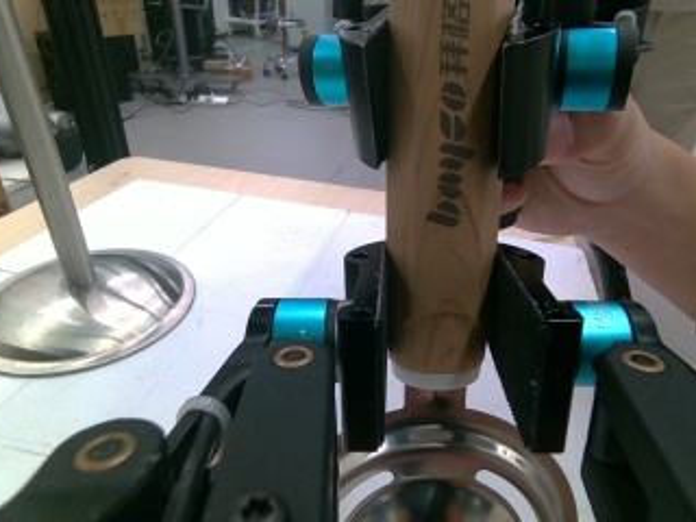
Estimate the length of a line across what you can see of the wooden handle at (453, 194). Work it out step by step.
Real size ~ 2.1 cm
Edge pixels: (387, 193), (498, 195)
Size in pixels = sqrt((498 - 387)**2 + (195 - 193)**2) = 111 px
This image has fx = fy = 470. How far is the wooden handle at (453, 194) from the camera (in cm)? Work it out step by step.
Distance from the camera = focal length * real size / size in pixels = 470 * 2.1 / 111 = 8.9 cm
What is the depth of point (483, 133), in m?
0.087
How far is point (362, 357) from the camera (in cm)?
7.2
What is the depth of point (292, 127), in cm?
299.0
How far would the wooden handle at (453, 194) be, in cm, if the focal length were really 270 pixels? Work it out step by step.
Distance from the camera = focal length * real size / size in pixels = 270 * 2.1 / 111 = 5.1 cm
